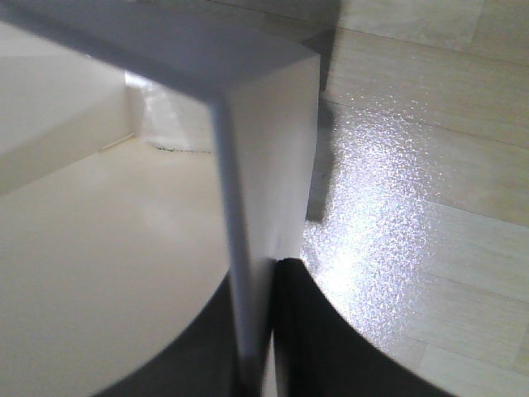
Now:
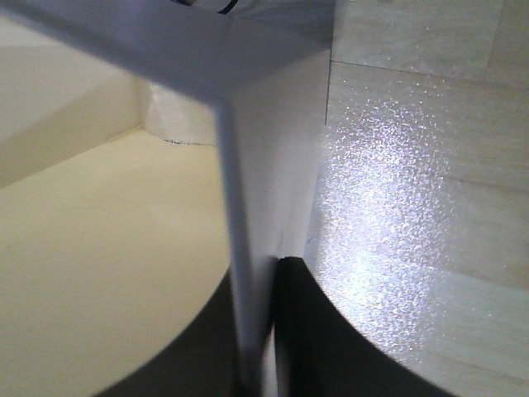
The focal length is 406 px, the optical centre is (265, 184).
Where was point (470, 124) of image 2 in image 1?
[456, 85]
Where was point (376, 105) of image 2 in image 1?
[385, 67]
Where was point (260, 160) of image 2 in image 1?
moved
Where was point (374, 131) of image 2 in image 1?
[382, 87]
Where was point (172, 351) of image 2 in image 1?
on the gripper
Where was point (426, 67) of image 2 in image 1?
[426, 39]
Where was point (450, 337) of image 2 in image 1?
[431, 257]
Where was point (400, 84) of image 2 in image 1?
[404, 52]
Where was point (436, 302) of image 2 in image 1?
[421, 228]
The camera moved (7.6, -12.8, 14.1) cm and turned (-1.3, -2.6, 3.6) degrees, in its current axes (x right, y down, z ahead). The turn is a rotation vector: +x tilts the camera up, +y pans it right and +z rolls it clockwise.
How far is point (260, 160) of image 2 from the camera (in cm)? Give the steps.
Match in image 1: it moved, so can't triangulate
Estimated depth ≈ 7.8 cm
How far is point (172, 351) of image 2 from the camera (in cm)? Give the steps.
Match in image 1: it moves with the camera, so can't triangulate
Estimated depth ≈ 7.0 cm
